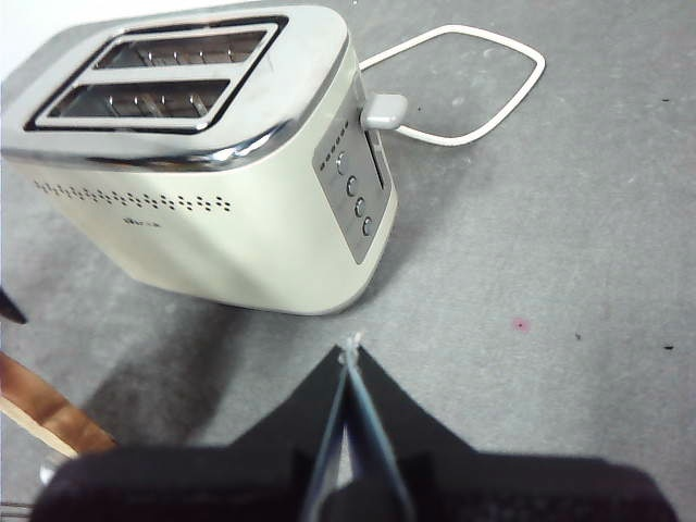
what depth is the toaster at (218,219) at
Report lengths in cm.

29.5 cm

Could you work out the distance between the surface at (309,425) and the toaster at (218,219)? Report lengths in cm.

22.8 cm

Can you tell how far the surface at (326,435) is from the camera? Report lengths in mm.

86 mm

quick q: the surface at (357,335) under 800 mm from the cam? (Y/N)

Y

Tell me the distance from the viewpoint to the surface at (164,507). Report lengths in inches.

2.1 in

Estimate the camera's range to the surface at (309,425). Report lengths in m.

0.086 m

